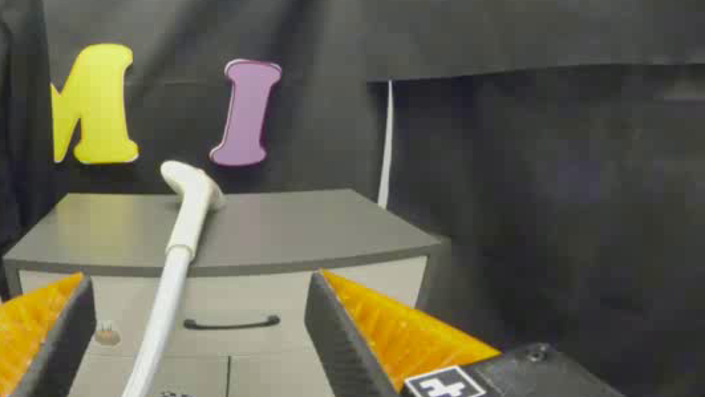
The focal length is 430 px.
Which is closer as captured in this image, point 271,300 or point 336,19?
point 271,300

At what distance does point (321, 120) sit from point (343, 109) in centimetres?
6.3

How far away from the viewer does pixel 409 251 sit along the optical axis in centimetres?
56.2

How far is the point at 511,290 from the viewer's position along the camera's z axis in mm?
871

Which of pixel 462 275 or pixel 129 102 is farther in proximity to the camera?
pixel 462 275

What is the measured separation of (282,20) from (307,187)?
0.501 meters

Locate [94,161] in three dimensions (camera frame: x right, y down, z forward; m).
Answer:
(-0.560, -0.081, 0.832)

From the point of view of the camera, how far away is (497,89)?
0.833 m

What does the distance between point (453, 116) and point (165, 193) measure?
27.63 inches

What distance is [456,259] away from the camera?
1007mm

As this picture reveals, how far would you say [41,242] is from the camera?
0.413 meters

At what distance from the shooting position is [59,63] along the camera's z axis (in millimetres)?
737

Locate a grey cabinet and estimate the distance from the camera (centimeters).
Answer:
(223,348), 51.8 centimeters

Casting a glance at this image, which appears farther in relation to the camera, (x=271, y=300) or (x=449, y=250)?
(x=449, y=250)

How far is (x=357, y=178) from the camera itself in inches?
45.91

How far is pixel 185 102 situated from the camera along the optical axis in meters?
0.925

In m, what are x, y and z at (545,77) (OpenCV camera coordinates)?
(0.375, -0.226, 0.730)

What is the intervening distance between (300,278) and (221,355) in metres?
0.161
